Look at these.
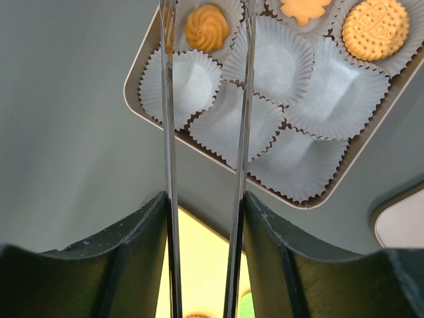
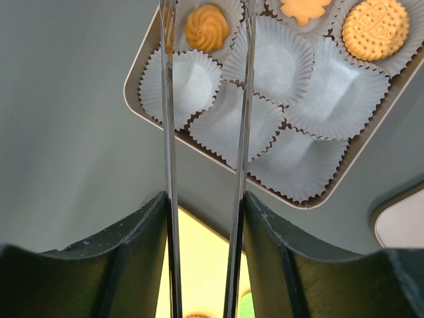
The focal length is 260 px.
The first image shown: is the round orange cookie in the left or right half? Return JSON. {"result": "right"}
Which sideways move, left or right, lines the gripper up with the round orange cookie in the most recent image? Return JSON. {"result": "right"}
